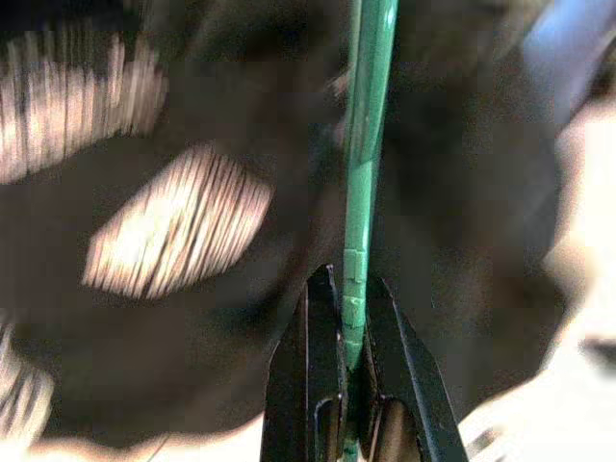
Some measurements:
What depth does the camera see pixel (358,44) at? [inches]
Approx. 2.5 in.
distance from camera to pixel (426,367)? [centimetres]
Approx. 7.1 cm.
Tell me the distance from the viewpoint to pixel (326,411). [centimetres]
Approx. 6.3 cm.
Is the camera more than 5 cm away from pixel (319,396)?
Yep.
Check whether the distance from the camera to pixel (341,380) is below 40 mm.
Nope.
